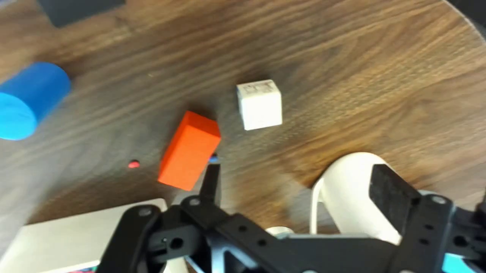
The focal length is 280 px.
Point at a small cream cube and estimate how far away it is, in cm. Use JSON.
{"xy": [261, 105], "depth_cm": 22.1}
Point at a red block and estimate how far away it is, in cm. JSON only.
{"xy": [189, 151], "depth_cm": 22.8}
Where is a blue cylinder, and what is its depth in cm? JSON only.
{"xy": [34, 99], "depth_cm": 16.4}
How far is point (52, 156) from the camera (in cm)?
24.0
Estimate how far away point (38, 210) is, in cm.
26.8
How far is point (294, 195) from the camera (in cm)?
32.4
